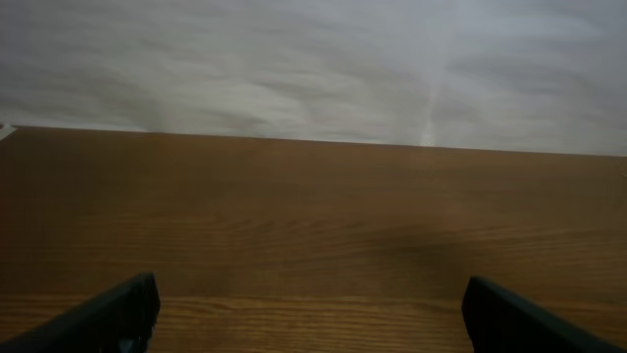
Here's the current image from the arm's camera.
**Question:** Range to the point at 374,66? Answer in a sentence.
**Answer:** Measured from the camera, the point at 374,66 is 58.4 cm away.

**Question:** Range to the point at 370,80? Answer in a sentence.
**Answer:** Measured from the camera, the point at 370,80 is 59.8 cm away.

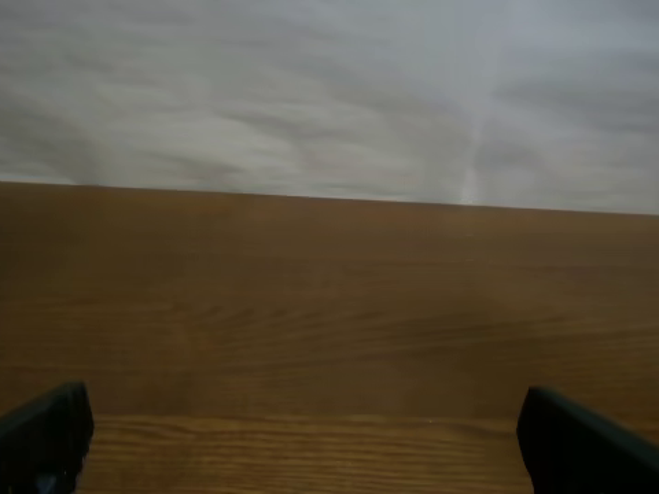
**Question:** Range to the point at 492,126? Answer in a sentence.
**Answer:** Measured from the camera, the point at 492,126 is 62.6 cm away.

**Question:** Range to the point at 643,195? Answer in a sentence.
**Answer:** Measured from the camera, the point at 643,195 is 69.9 cm away.

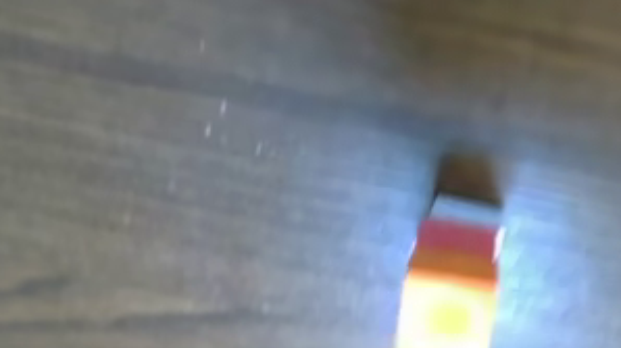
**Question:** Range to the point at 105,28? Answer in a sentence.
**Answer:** Measured from the camera, the point at 105,28 is 27.4 cm away.

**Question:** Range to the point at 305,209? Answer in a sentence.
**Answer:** Measured from the camera, the point at 305,209 is 26.8 cm away.

